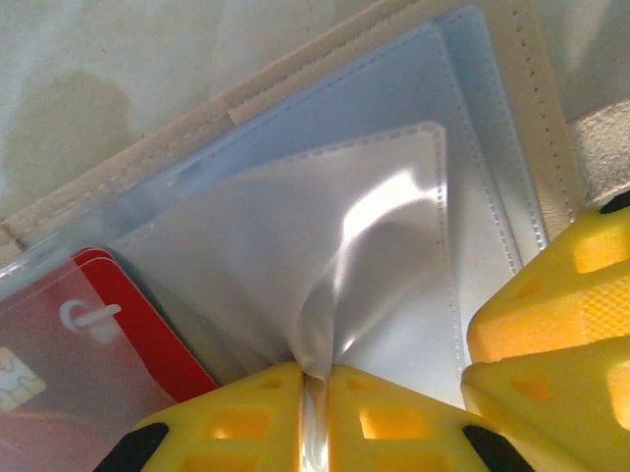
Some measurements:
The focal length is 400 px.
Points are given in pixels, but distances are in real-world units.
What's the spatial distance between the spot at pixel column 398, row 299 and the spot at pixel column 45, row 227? About 7.1 cm apart.
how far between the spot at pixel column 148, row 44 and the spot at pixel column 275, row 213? I get 3.6 cm.
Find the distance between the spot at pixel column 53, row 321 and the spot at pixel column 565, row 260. Estimated: 9.6 cm.
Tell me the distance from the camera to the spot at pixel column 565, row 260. Depth: 7.6 cm.
